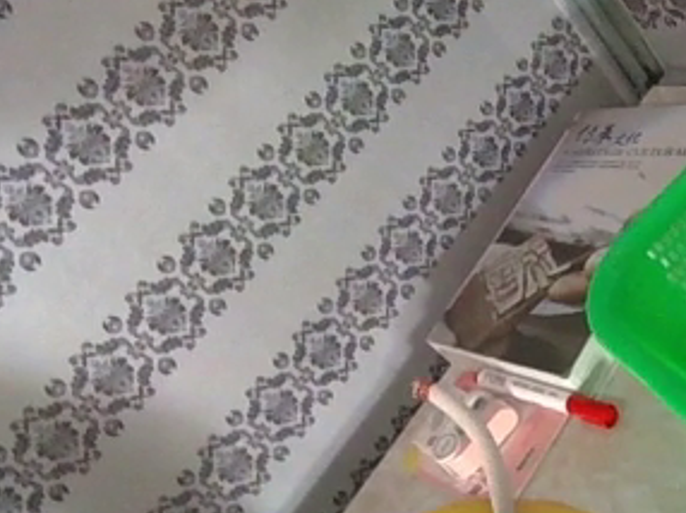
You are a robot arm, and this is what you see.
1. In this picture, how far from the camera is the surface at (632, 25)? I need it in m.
0.898 meters
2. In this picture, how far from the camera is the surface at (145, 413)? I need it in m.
0.780 meters
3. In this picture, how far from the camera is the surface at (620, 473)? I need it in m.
0.622 meters
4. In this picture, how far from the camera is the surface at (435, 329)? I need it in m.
0.805 meters
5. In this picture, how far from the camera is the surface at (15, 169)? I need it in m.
0.705 meters
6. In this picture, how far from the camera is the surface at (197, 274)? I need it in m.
0.780 meters
